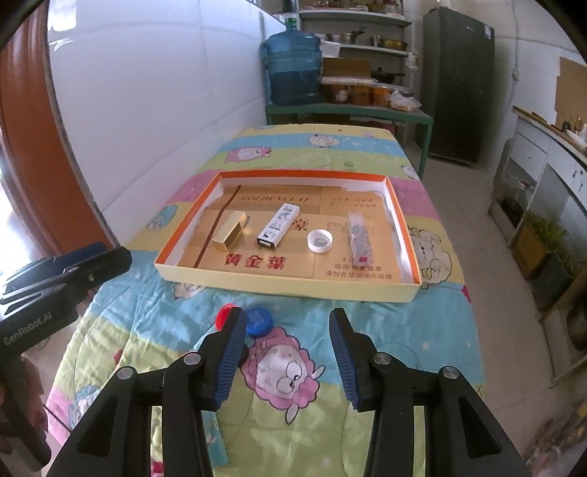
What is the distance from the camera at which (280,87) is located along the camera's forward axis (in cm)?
97.4

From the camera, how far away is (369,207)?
1.153 ft

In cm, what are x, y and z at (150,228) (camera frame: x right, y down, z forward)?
(-24.5, -2.1, 35.2)

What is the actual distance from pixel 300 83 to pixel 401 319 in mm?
1105

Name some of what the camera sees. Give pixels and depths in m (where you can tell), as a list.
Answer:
- water jug (292, 70)
- red cap (225, 316)
- white cap (319, 240): 0.296 m
- clear patterned box (357, 232)
- orange-rimmed shallow tray (286, 283): 0.227 m
- gold box (231, 232): 0.297 m

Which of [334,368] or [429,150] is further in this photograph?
[429,150]

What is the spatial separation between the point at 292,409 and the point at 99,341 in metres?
0.24

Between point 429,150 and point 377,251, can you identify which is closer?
point 377,251

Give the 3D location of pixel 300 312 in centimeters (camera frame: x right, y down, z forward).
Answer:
(0.7, 7.4, 22.8)

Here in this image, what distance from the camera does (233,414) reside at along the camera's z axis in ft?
0.50

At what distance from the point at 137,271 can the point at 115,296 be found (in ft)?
0.17

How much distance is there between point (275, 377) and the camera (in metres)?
0.18

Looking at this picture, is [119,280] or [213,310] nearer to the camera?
[213,310]

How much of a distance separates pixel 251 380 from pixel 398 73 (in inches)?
89.52

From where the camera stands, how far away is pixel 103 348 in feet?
0.62

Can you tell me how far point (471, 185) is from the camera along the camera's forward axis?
1440mm

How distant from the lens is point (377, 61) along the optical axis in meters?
1.64

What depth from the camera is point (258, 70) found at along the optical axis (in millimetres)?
838
